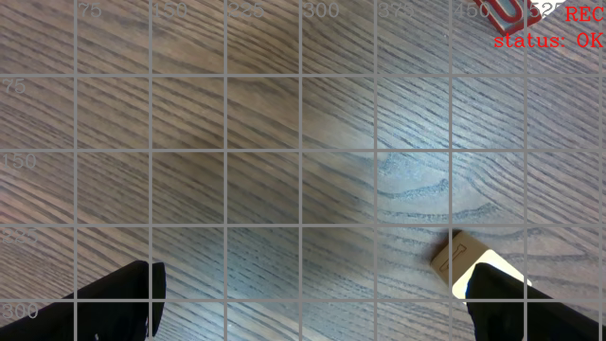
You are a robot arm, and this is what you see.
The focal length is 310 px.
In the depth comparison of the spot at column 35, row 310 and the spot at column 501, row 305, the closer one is the spot at column 501, row 305.
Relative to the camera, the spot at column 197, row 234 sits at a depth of seven inches.
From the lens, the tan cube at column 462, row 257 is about six inches away.
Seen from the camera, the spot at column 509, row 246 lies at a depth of seven inches.
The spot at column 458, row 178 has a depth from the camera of seven inches.
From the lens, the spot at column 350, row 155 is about seven inches away.
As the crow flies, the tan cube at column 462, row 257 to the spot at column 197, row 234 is six inches.
